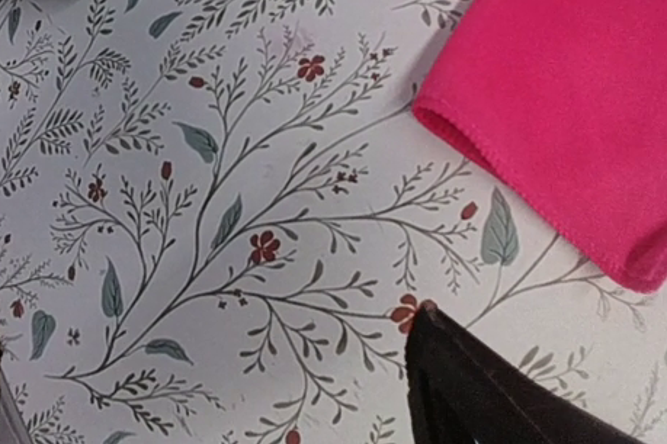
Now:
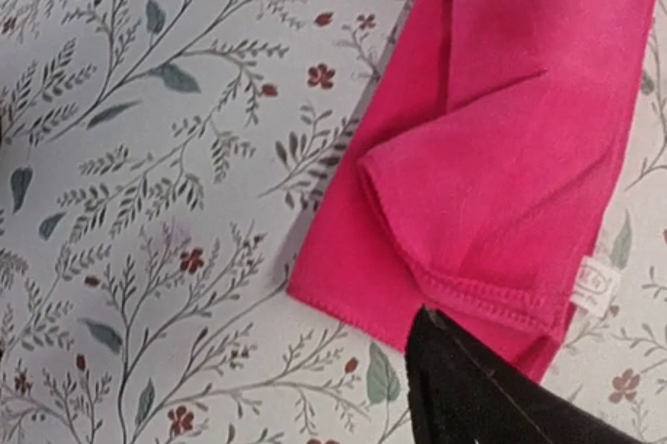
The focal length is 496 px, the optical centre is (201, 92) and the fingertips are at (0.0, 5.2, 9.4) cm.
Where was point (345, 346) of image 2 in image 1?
[466, 186]
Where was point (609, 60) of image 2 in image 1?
out of view
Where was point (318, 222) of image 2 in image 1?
[457, 36]
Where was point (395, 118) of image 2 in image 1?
out of view
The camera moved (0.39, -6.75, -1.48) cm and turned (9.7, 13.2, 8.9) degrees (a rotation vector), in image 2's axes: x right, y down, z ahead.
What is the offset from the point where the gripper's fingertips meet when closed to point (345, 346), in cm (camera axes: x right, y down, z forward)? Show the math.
Same point in image 1: (466, 186)
Lens distortion: too large to triangulate
Estimated depth ≈ 21.8 cm
Right of the camera ≈ 7.2 cm
Down from the camera ≈ 12.6 cm
Offset = (right, down, depth) - fingertips = (7.2, 12.6, 21.8) - (0.0, 5.2, 9.4) = (7.2, 7.4, 12.4) cm
Between the fingers? no
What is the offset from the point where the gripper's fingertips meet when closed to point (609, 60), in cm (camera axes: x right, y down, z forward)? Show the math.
Same point in image 1: out of view, so can't triangulate
Estimated depth ≈ 21.2 cm
Right of the camera ≈ 22.8 cm
Down from the camera ≈ -1.8 cm
Offset = (right, down, depth) - fingertips = (22.8, -1.8, 21.2) - (0.0, 5.2, 9.4) = (22.8, -7.0, 11.8) cm
Between the fingers? no
